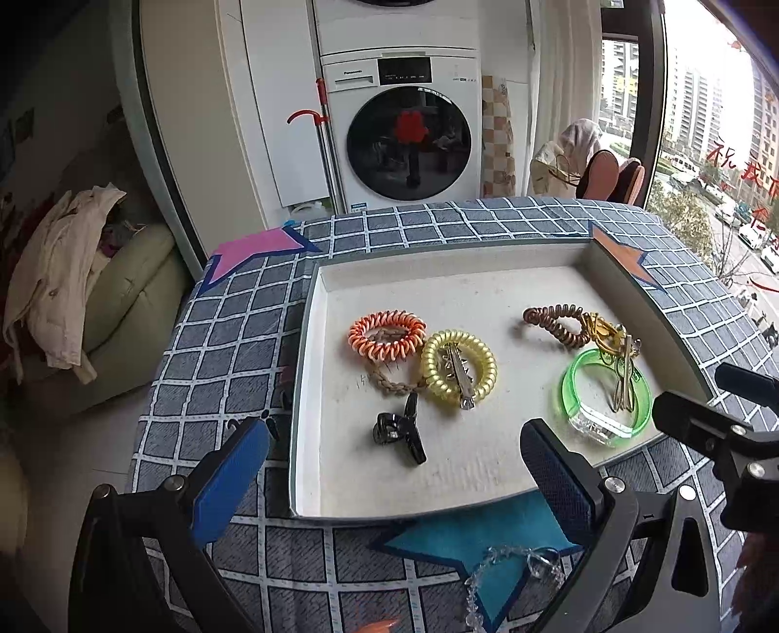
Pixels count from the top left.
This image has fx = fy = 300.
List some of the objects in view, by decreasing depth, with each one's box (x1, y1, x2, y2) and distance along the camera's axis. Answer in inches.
- white washing machine: [323, 49, 482, 212], 37.0 in
- orange spiral hair tie: [348, 311, 426, 362], 8.1 in
- brown spiral hair tie: [523, 304, 591, 349], 8.0 in
- yellow spiral hair tie: [421, 330, 497, 406], 7.9 in
- black hair claw clip: [225, 409, 280, 442], 7.5 in
- black hair claw clip: [372, 392, 427, 465], 6.6 in
- white shallow box: [290, 239, 711, 520], 6.5 in
- green bracelet: [561, 349, 652, 446], 5.8 in
- clear bead bracelet: [464, 545, 565, 633], 4.5 in

